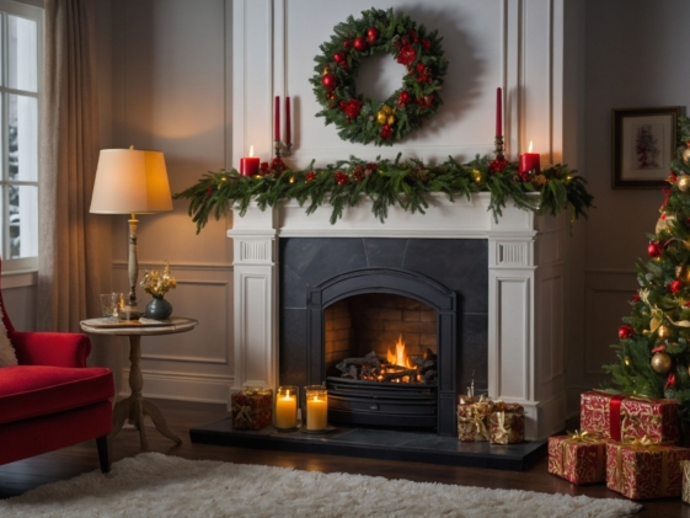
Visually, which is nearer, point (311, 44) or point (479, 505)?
point (479, 505)

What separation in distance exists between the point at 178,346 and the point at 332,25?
218 centimetres

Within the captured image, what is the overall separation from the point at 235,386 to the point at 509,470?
1.60 m

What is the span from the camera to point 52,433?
3914 mm

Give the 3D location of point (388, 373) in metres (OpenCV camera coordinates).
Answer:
(0.22, 0.59, 5.11)

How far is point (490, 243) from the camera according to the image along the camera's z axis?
188 inches

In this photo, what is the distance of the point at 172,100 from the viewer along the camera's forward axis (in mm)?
5928

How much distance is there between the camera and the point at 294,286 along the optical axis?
205 inches

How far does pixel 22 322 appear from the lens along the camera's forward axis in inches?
215

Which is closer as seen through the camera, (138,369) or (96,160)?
(138,369)

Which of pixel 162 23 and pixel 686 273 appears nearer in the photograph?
pixel 686 273

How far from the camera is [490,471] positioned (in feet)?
14.5

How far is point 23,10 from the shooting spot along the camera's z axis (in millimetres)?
5490

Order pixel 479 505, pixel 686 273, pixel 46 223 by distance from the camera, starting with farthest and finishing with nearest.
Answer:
pixel 46 223, pixel 686 273, pixel 479 505

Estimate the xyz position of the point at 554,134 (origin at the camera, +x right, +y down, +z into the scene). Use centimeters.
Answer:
(101, -60, 478)

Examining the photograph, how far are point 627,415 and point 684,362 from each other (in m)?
0.40

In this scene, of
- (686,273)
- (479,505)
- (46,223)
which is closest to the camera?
(479,505)

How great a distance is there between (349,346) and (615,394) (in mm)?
1506

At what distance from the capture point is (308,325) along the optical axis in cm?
517

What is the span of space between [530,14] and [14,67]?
2845 mm

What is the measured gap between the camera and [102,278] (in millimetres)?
6056

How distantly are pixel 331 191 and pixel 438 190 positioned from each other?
1.88ft

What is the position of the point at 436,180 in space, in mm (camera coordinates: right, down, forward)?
(437, -379, 4761)
